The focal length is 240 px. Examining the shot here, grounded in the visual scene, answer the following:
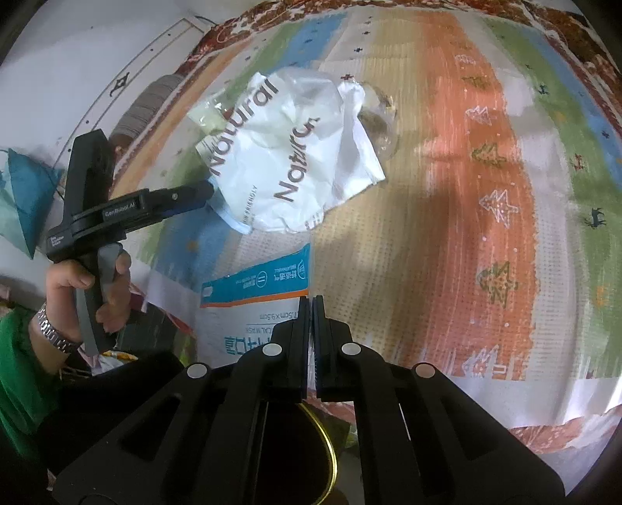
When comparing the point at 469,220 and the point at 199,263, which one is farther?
the point at 199,263

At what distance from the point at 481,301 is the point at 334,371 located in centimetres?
14.2

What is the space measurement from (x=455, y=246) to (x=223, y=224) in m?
0.24

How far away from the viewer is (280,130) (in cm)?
15.3

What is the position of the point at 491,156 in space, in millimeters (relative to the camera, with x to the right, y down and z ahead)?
(188, -91, 179)

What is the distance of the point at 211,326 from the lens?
0.704ft

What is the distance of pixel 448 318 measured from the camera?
5.84 inches

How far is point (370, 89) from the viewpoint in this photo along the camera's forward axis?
0.697ft

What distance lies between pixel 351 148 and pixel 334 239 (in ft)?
0.26

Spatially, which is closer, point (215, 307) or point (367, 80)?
point (215, 307)

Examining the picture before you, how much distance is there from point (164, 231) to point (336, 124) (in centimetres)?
29.8

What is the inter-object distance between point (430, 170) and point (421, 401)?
7.97 inches

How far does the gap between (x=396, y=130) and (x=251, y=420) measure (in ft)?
0.89

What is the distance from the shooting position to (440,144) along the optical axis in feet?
0.66

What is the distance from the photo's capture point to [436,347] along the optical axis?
14.3cm

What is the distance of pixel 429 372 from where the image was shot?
0.209 feet

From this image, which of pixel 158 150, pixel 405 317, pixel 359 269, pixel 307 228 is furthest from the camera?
pixel 158 150

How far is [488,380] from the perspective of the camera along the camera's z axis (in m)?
0.12

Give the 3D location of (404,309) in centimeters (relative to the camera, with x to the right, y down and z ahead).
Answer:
(7.1, 4.7, 16.4)

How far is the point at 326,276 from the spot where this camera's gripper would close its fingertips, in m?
0.07

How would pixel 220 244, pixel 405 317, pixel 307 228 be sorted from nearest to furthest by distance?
pixel 405 317
pixel 307 228
pixel 220 244

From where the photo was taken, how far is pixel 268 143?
0.17 meters

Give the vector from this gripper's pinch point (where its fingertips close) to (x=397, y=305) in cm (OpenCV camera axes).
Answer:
(6.6, 0.9, 3.8)

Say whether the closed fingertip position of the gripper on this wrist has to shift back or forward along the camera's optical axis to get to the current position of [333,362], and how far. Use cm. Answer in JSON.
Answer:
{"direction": "back", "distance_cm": 5.4}

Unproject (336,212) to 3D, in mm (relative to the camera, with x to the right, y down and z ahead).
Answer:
(25, -31, 217)

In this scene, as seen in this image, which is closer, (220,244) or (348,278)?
(348,278)

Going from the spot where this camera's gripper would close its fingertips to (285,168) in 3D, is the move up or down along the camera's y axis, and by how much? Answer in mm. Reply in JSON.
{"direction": "up", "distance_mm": 96}
